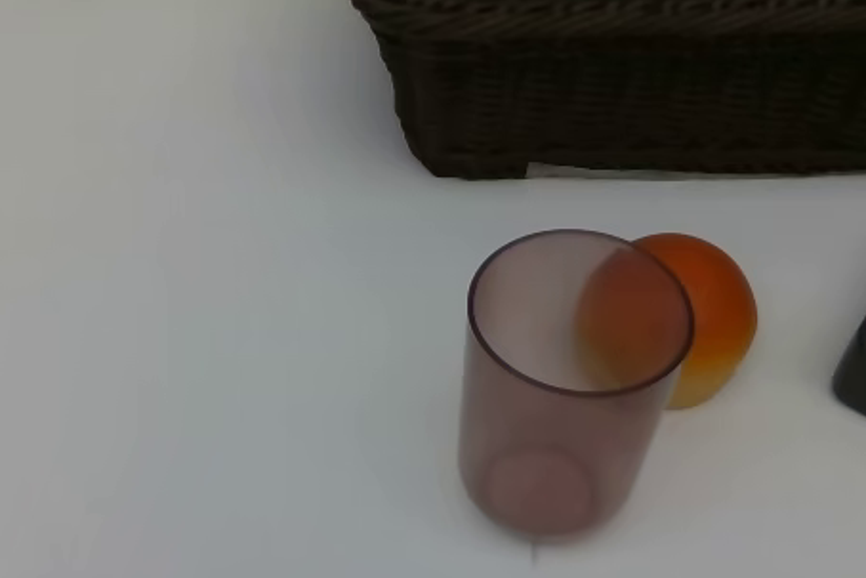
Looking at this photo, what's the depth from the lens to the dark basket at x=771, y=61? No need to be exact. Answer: 0.46 m
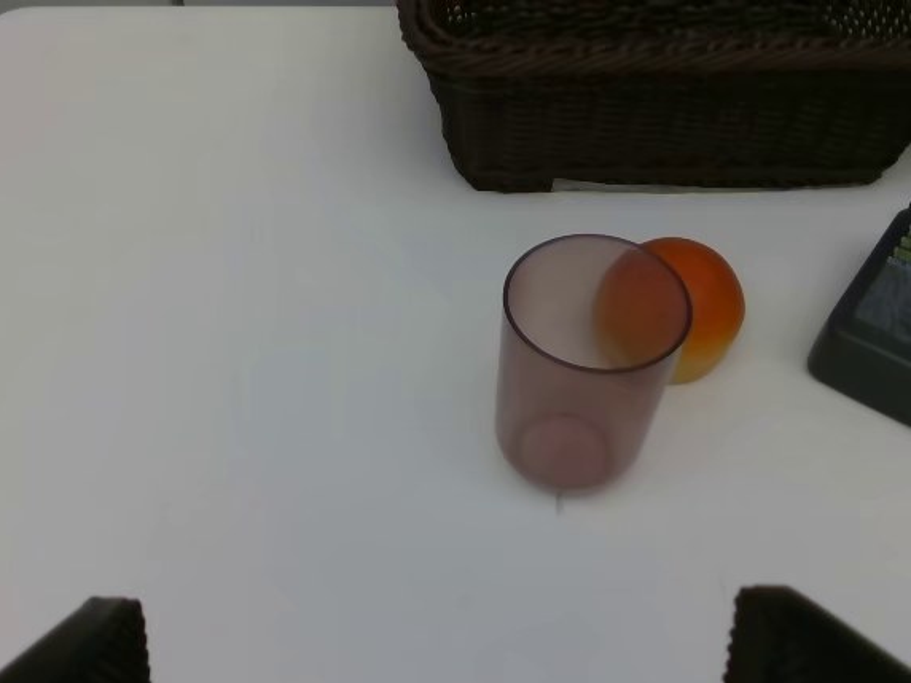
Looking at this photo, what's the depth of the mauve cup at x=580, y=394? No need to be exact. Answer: 0.36 m
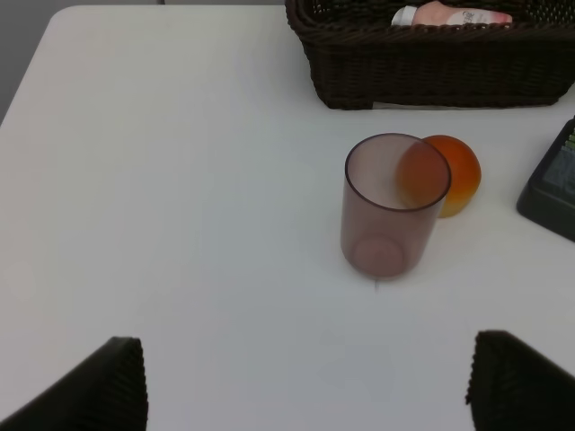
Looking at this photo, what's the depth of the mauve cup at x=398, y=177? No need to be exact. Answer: 0.41 m
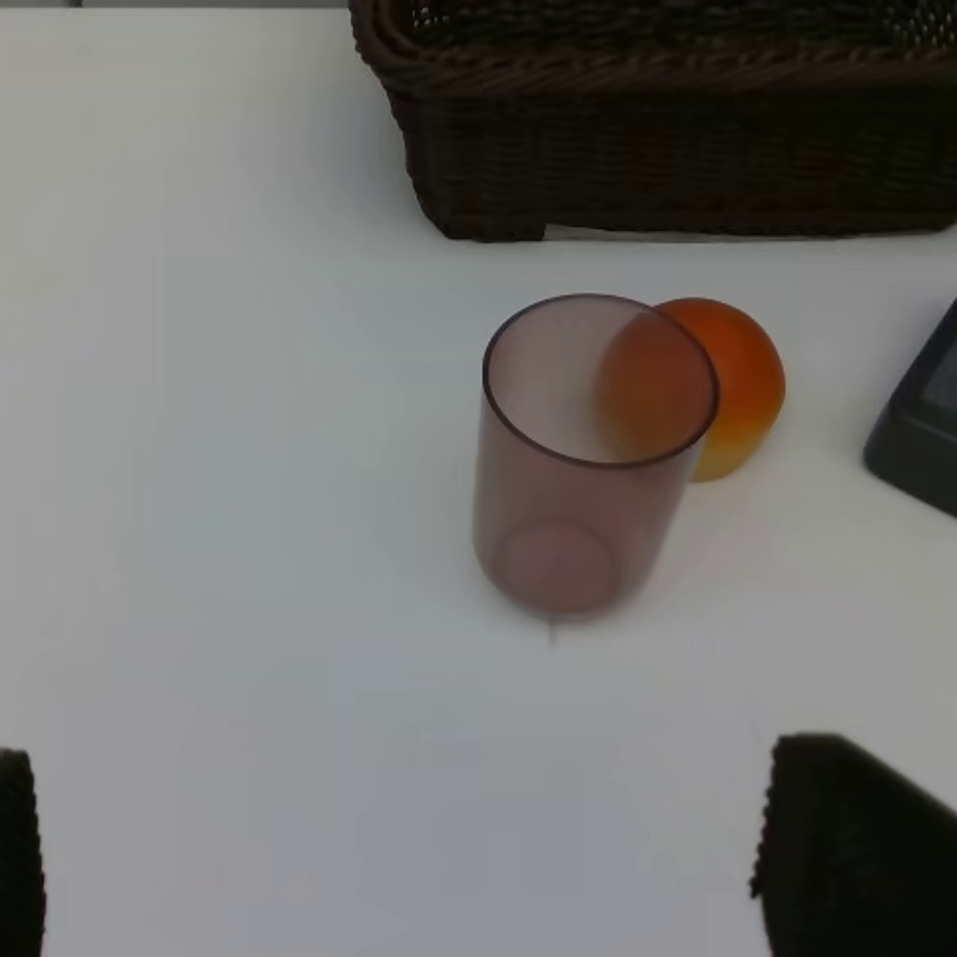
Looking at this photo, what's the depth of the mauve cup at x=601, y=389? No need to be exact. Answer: 0.41 m
